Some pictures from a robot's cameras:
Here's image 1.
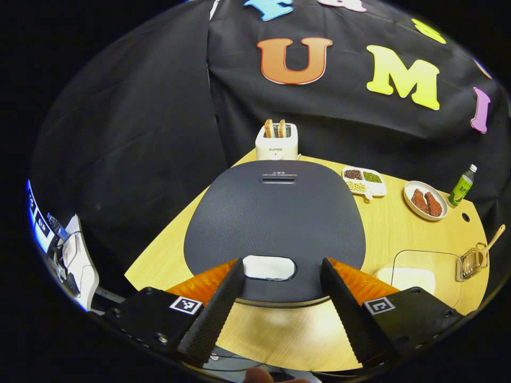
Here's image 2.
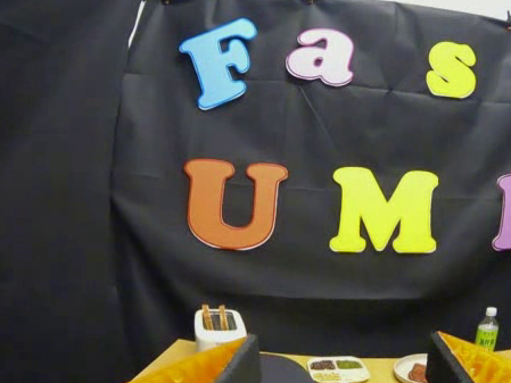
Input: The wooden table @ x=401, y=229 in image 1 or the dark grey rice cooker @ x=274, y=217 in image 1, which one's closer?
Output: the dark grey rice cooker
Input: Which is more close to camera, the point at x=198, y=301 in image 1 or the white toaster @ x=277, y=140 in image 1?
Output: the point at x=198, y=301 in image 1
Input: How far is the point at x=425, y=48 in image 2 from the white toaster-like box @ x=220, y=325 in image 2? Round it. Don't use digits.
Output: one hundred eleven centimetres
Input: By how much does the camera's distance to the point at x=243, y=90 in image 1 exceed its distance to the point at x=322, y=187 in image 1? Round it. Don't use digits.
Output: forty-two centimetres
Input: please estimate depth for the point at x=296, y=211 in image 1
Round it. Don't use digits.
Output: nineteen centimetres
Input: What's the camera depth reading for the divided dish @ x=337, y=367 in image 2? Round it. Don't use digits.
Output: seventy-nine centimetres
